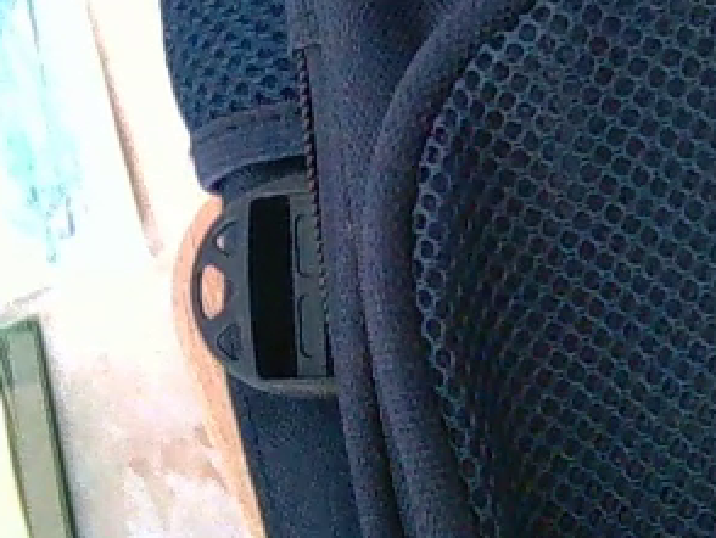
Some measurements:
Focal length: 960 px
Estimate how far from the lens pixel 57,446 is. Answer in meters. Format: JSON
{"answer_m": 0.332}
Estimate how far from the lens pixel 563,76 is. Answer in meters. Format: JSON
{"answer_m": 0.096}
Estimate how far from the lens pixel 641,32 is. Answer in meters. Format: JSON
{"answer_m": 0.094}
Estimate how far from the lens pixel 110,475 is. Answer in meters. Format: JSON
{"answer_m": 0.314}
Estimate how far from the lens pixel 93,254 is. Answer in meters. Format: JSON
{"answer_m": 0.300}
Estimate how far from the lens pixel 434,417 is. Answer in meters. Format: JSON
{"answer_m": 0.095}
